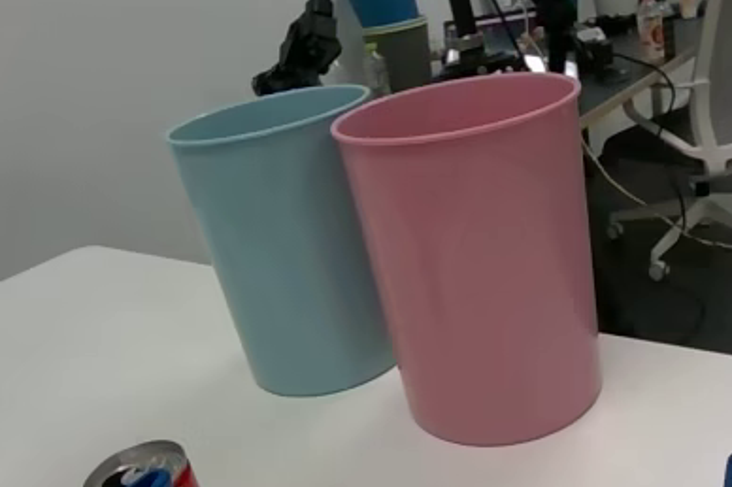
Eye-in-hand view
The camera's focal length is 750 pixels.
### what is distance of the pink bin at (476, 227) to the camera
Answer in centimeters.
43.6 centimeters

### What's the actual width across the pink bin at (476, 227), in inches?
5.5 inches

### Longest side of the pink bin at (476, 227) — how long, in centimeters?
26.7 centimeters

